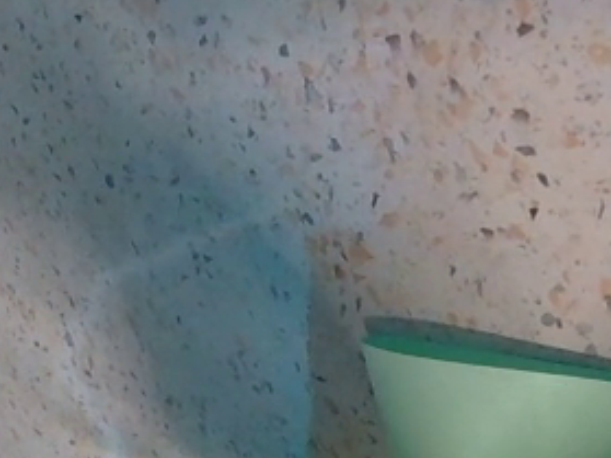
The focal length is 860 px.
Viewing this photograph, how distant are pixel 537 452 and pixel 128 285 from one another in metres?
0.106

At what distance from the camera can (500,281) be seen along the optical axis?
0.113 m

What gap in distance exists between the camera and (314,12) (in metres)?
0.120

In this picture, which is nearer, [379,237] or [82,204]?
[379,237]

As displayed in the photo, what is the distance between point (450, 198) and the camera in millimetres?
114

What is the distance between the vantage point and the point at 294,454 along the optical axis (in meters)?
0.168

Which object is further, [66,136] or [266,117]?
[66,136]

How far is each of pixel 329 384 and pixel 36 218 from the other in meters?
0.099

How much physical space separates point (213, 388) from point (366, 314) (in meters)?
0.057

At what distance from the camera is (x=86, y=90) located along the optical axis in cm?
17.5

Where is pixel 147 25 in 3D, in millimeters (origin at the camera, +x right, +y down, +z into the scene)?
(-27, -35, 152)

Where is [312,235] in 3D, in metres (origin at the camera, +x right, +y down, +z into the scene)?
(0.001, 0.001, 0.139)

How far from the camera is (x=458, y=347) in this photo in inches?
4.85

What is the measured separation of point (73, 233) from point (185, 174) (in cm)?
5.4

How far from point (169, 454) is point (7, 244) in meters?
0.072

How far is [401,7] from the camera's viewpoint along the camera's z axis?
0.355 ft

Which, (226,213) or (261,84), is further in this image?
(226,213)

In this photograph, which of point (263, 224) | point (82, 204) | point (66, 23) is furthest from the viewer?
point (82, 204)

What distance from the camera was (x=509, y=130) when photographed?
0.337ft

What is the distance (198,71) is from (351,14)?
0.039m

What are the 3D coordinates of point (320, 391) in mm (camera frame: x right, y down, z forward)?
(3, 29, 154)

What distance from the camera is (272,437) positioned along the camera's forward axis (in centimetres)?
17.2

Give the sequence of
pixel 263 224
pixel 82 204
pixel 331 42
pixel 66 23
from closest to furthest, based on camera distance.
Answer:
pixel 331 42
pixel 263 224
pixel 66 23
pixel 82 204
